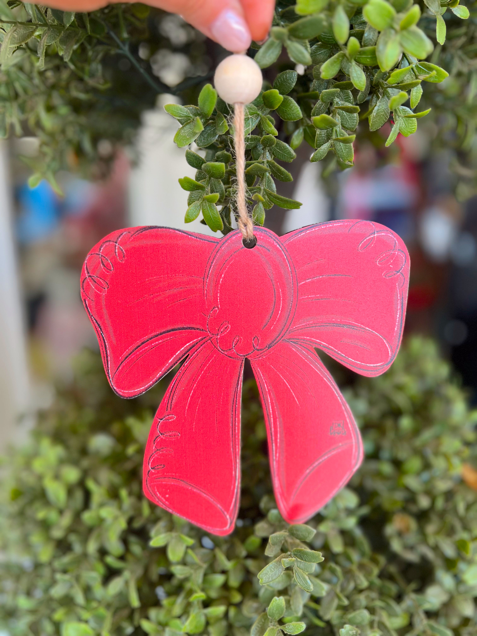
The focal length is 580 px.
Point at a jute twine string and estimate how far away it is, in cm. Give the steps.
Pixel: (240, 165)
Endpoints: (237, 102), (246, 240)
Apparent span = √((246 − 237)² + (240 − 102)²) = 138 px
Physical span ≈ 4.3 cm
Depth = focal length × physical span ÷ apparent span = 580 × 4.3 ÷ 138 = 18.1 cm
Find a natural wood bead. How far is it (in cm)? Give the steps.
Pixel: (238, 79)
Endpoints: (234, 54), (242, 103)
Apparent span = √((242 − 234)² + (103 − 54)²) = 50 px
Physical span ≈ 1.4 cm
Depth = focal length × physical span ÷ apparent span = 580 × 1.4 ÷ 50 = 16.2 cm
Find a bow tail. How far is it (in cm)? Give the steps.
Pixel: (198, 441)
Endpoints: (191, 521), (208, 340)
Apparent span = √((208 − 191)² + (521 − 340)²) = 182 px
Physical span ≈ 6.3 cm
Depth = focal length × physical span ÷ apparent span = 580 × 6.3 ÷ 182 = 20.1 cm
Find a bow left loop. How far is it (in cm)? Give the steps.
Pixel: (145, 302)
Endpoints: (129, 396), (158, 227)
Apparent span = √((158 − 129)² + (396 − 227)²) = 171 px
Physical span ≈ 5.7 cm
Depth = focal length × physical span ÷ apparent span = 580 × 5.7 ÷ 171 = 19.3 cm
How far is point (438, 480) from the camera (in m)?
0.26
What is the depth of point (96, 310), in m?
0.19
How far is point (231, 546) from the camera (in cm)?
23.1
